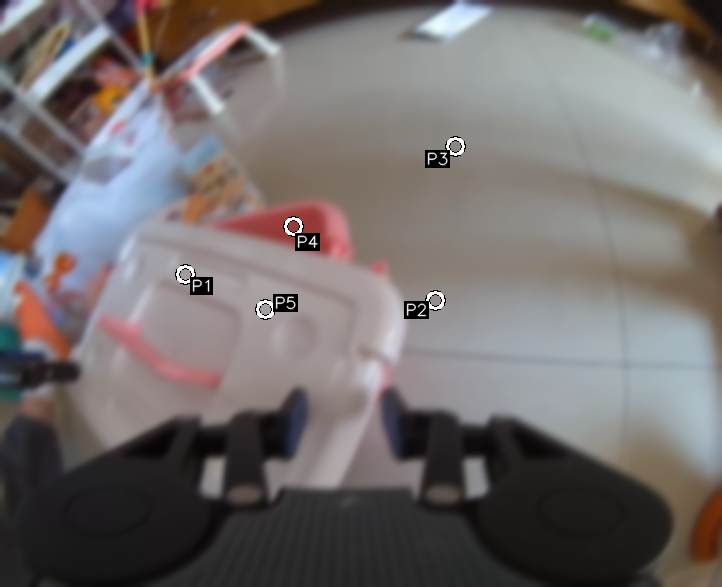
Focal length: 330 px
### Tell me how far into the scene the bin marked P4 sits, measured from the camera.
approximately 10.1 inches

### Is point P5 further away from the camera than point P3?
no

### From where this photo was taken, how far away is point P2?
approximately 13.6 inches

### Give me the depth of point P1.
approximately 7.6 inches

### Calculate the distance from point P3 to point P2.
approximately 9.5 inches

